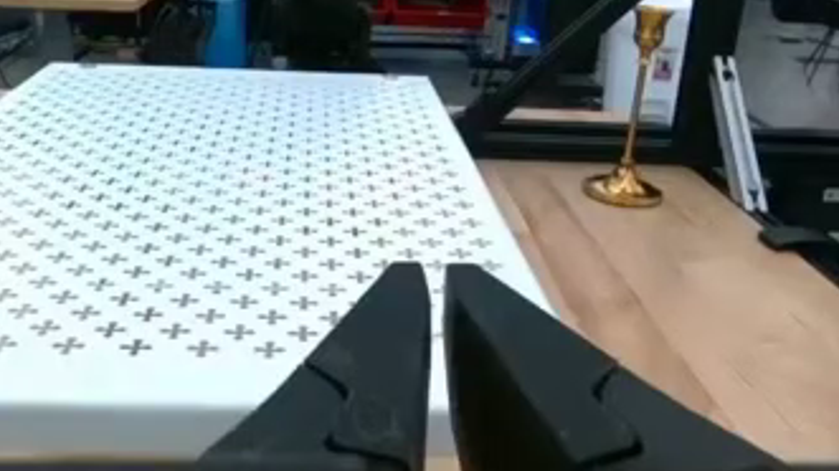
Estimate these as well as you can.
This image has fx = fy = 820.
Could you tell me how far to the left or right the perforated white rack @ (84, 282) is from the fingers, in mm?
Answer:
I'd say 88 millimeters to the left.
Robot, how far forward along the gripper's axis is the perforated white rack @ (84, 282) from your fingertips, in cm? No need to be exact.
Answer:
11 centimeters.
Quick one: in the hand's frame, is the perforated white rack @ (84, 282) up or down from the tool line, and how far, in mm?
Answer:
You'd move 53 millimeters down.
